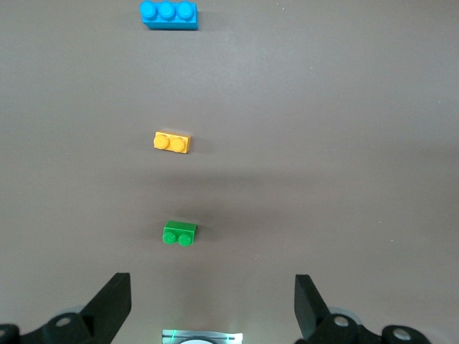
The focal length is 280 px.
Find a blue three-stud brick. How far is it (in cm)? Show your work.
Position in the image: (160, 16)
Endpoints: (141, 14), (197, 15)
Span in the image = √((197 − 141)² + (15 − 14)²) = 56 px
True span ≈ 9.5 cm
Distance = focal length × true span ÷ span in the image = 280 × 9.5 ÷ 56 = 47.5 cm
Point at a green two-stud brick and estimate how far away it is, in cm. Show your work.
Position in the image: (181, 232)
Endpoints: (164, 231), (194, 235)
Span in the image = √((194 − 164)² + (235 − 231)²) = 30 px
True span ≈ 6.3 cm
Distance = focal length × true span ÷ span in the image = 280 × 6.3 ÷ 30 = 58.8 cm
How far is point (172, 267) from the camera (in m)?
0.638
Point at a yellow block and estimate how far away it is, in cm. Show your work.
Position in the image: (168, 141)
Endpoints: (154, 139), (189, 145)
Span in the image = √((189 − 154)² + (145 − 139)²) = 36 px
True span ≈ 6.6 cm
Distance = focal length × true span ÷ span in the image = 280 × 6.6 ÷ 36 = 51.3 cm
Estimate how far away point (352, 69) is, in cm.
53.6
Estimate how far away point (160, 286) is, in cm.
65.0
